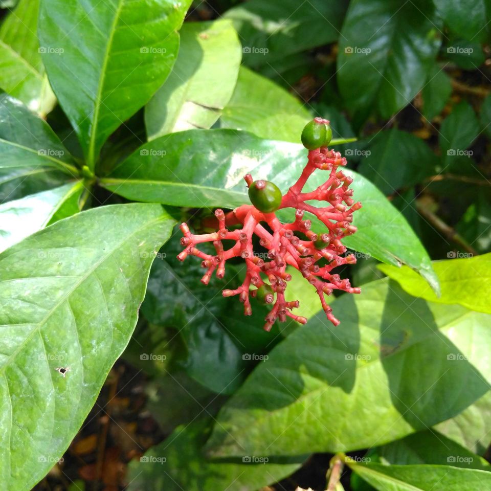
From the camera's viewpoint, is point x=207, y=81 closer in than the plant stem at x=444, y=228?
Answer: yep
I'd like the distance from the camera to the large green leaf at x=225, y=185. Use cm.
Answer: The camera is 20.8 centimetres from the large green leaf at x=225, y=185.
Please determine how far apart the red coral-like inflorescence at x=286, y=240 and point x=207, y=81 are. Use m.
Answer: That's roughly 0.081 metres.
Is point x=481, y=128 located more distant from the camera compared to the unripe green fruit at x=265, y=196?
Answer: yep
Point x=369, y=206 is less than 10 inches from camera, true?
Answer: yep
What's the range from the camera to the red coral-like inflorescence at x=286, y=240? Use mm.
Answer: Maybe 188 millimetres.
